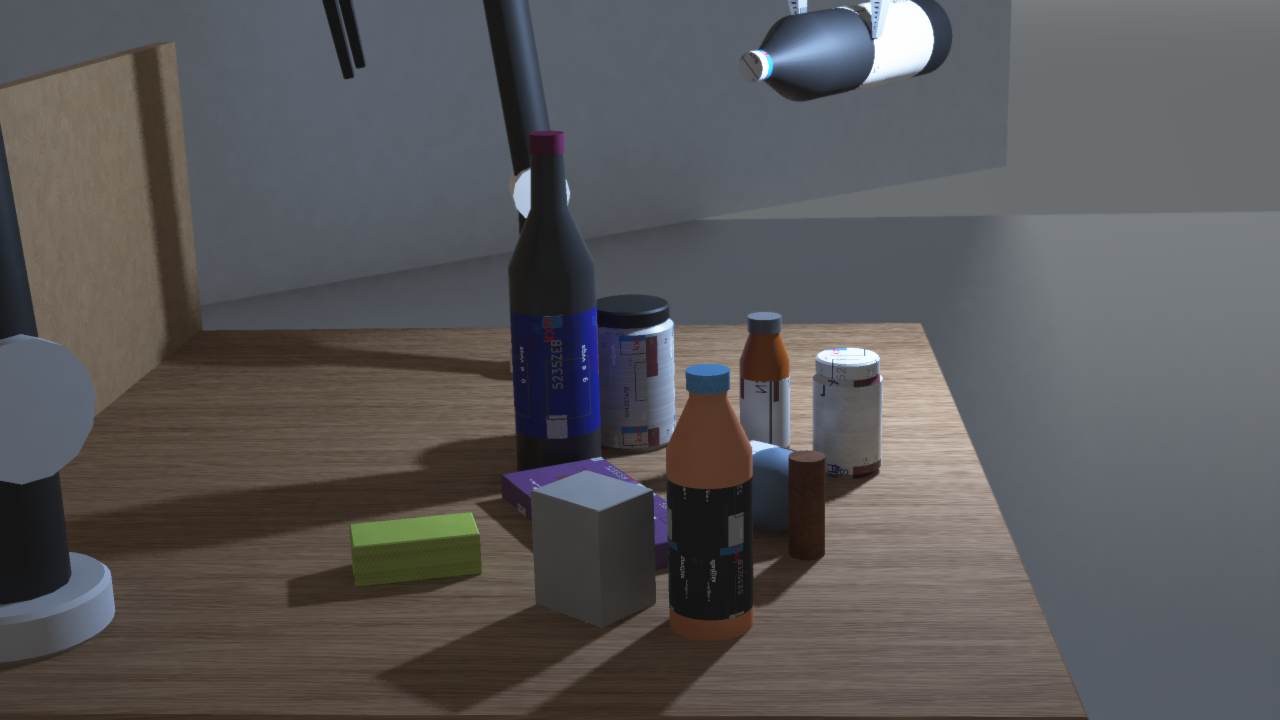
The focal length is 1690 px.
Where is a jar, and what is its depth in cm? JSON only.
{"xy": [848, 412], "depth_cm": 145.0}
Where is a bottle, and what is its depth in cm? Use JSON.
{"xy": [709, 513], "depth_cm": 113.8}
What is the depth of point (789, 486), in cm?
129.2
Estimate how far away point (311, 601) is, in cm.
124.5
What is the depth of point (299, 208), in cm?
495.7
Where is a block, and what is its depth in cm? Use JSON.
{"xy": [415, 549], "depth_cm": 126.9}
